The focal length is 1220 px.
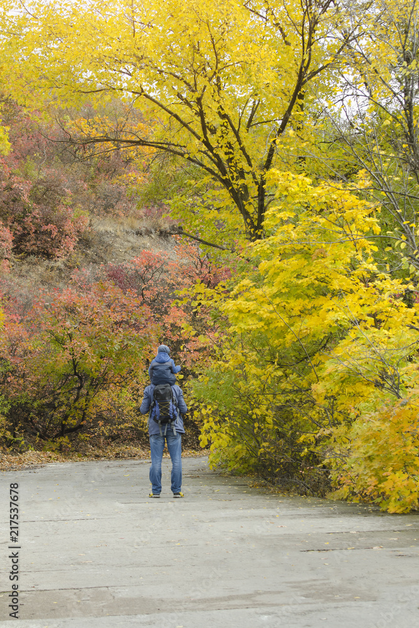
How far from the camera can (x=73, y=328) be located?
32344mm

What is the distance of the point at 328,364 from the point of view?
47.0ft

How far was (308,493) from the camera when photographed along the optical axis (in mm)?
17734

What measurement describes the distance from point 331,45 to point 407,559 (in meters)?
16.7

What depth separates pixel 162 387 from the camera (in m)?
16.7

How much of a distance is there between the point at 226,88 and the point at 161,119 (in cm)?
256

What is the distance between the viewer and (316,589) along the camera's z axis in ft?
24.8

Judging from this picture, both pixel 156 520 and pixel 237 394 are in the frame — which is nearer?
pixel 156 520

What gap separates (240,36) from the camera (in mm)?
22266

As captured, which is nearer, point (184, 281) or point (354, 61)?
point (354, 61)

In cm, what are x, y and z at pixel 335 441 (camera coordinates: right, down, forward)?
(165, 167, 1600)

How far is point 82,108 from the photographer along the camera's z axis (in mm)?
73687

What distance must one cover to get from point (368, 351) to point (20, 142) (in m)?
49.4

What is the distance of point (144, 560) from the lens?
9.14m

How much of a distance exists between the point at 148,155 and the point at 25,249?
80.1ft

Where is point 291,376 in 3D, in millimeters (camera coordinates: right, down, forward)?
(1166, 893, 17406)

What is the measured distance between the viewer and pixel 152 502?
1549 centimetres

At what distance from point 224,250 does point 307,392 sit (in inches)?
599

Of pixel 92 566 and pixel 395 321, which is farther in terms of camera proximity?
pixel 395 321

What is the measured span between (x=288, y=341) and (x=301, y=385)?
89 cm

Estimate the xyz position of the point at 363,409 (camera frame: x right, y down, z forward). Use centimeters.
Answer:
(177, 110, 1398)

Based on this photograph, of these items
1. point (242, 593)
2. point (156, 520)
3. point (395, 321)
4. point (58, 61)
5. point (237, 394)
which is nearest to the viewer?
point (242, 593)

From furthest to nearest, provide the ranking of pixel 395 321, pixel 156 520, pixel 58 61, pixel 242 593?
pixel 58 61, pixel 395 321, pixel 156 520, pixel 242 593
